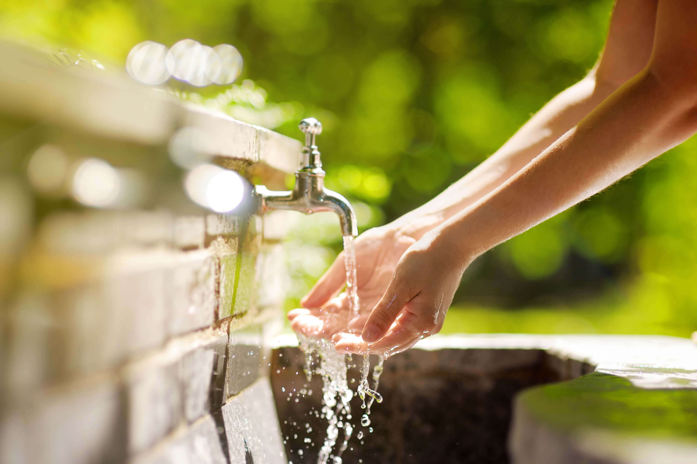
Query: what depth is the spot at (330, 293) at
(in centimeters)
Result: 80.9 centimetres or so.
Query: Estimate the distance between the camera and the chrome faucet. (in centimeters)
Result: Maybe 73.7 centimetres.
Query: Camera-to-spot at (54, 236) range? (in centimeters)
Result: About 45.5 centimetres.
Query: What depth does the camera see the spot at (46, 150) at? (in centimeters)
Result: It's roughly 45.1 centimetres from the lens.
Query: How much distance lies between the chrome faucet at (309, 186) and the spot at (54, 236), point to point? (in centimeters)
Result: My estimate is 31.9 centimetres.
